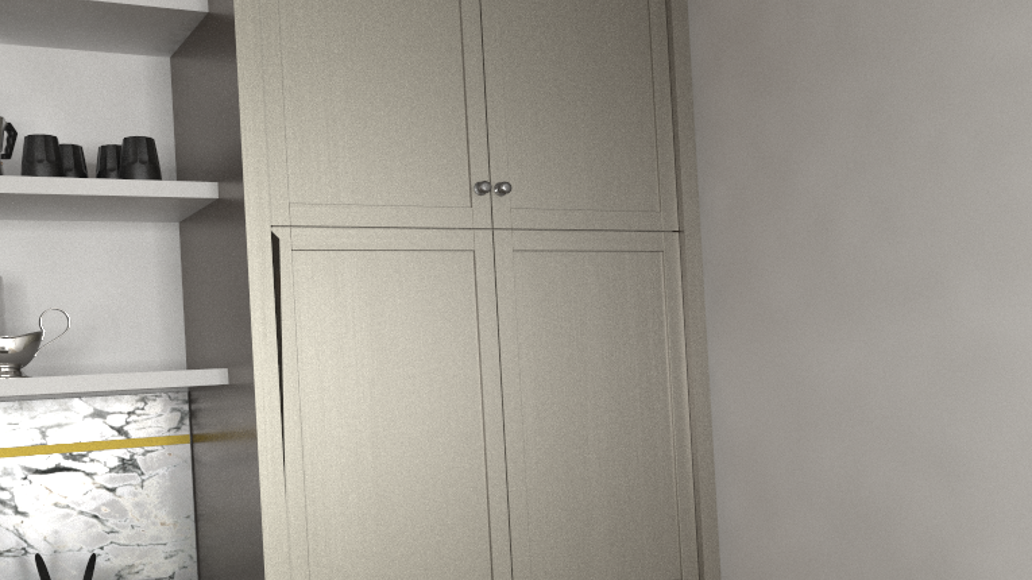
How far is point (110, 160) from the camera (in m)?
2.359
